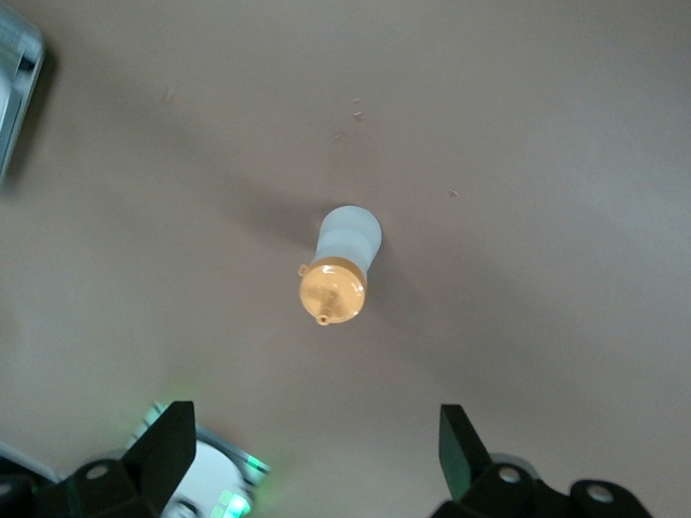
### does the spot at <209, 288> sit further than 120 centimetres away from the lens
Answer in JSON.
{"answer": false}

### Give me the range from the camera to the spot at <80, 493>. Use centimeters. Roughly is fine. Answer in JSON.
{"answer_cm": 10}

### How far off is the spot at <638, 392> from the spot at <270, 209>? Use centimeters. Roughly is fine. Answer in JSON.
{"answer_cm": 51}

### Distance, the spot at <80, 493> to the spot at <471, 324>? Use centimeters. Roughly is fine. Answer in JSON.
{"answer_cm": 47}

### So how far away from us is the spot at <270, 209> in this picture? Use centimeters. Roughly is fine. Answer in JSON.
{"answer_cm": 48}

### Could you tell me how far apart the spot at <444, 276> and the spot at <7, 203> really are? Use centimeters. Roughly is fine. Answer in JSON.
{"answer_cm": 54}

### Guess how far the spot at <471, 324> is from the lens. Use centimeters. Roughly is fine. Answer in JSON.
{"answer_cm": 51}

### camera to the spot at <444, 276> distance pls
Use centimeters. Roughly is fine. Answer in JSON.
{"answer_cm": 49}

